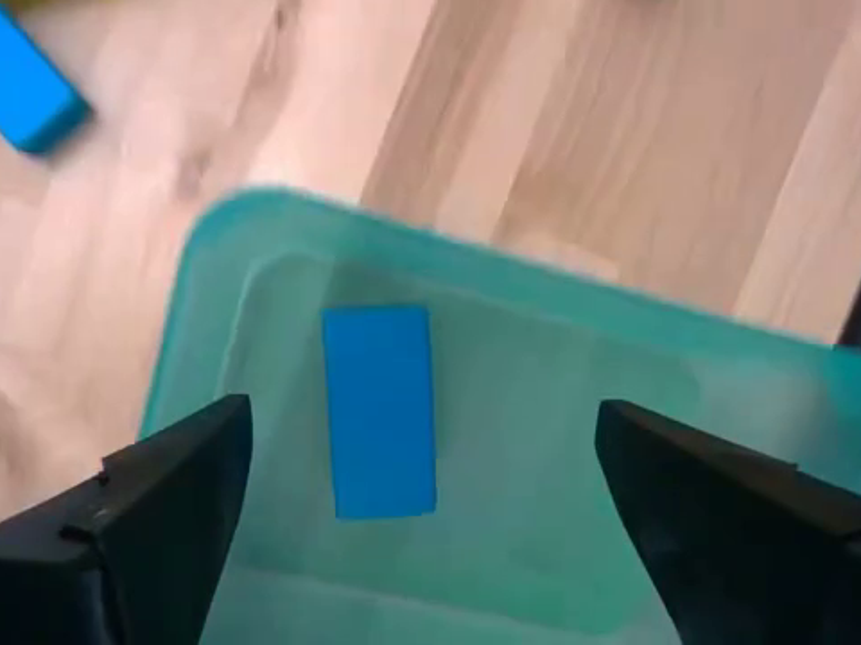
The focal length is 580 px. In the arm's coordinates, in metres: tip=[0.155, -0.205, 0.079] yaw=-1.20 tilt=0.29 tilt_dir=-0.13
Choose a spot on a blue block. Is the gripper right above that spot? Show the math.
Blue block: pixel (377, 352)
Spot straight below the gripper: (376, 376)
Gap right in the picture ~ 0.001 m
Gap up in the picture ~ 0.007 m
Picture right, in the arm's axes = (cos(yaw), sin(yaw)) = (cos(-1.20), sin(-1.20)) = (0.362, -0.932)
Picture up, in the arm's axes = (-sin(yaw), cos(yaw)) = (0.932, 0.362)
Move = gap right * picture right + gap up * picture up = 0.001 * (0.362, -0.932) + 0.007 * (0.932, 0.362) = (0.007, 0.002) m
New position = tip + move = (0.155, -0.205) + (0.007, 0.002) = (0.162, -0.203) m
Length of the move = sqrt(0.007**2 + 0.002**2) = 0.007 m
Lined up (within 0.02 m)? 0.007 < 0.02, so yes
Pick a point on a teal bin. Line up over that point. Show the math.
Teal bin: pixel (504, 570)
Spot straight below the gripper: (376, 376)
Gap right in the picture ~ 0.052 m
Gap up in the picture ~ -0.078 m
Picture right, in the arm's axes = (cos(yaw), sin(yaw)) = (cos(-1.20), sin(-1.20)) = (0.362, -0.932)
Picture up, in the arm's axes = (-sin(yaw), cos(yaw)) = (0.932, 0.362)
Move = gap right * picture right + gap up * picture up = 0.052 * (0.362, -0.932) + (-0.078) * (0.932, 0.362) = (-0.054, -0.077) m
New position = tip + move = (0.155, -0.205) + (-0.054, -0.077) = (0.101, -0.282) m
Length of the move = sqrt((-0.054)**2 + (-0.077)**2) = 0.094 m
Already lined up (within 0.02 m)? 0.094 >= 0.02, so no
